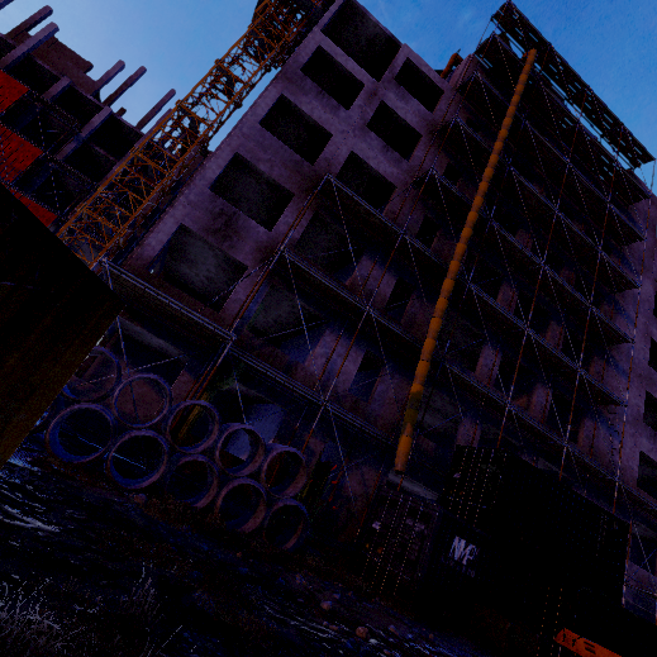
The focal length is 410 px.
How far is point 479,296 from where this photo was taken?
18903 millimetres

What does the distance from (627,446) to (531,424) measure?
978 cm

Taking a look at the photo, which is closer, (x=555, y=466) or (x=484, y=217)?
(x=484, y=217)

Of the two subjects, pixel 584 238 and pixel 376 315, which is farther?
pixel 584 238

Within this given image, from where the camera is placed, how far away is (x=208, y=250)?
17188 millimetres

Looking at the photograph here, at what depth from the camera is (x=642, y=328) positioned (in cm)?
2693

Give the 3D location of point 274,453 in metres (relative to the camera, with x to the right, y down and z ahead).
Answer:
(-1.33, 3.06, 10.24)

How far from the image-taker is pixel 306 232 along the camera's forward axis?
2020 centimetres

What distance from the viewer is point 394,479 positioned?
23.9 m

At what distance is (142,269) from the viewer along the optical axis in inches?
554

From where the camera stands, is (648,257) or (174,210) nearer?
(174,210)

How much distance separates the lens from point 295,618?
615cm

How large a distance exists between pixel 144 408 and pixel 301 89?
1716 cm

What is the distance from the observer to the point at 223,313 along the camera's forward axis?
49.3ft

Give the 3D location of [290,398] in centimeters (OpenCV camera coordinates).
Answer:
(-142, 259, 1559)

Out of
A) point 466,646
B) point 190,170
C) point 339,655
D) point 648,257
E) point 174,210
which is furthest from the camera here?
point 190,170

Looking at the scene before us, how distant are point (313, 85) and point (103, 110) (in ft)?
95.8

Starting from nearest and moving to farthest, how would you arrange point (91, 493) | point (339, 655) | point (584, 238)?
point (339, 655), point (91, 493), point (584, 238)

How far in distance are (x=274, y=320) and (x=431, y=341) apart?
9073 millimetres

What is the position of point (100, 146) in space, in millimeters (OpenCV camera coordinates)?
(-23119, -18605, 40787)

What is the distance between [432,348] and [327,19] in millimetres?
17637

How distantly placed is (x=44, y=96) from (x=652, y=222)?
52.2 m

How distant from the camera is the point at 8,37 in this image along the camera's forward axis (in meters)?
38.6
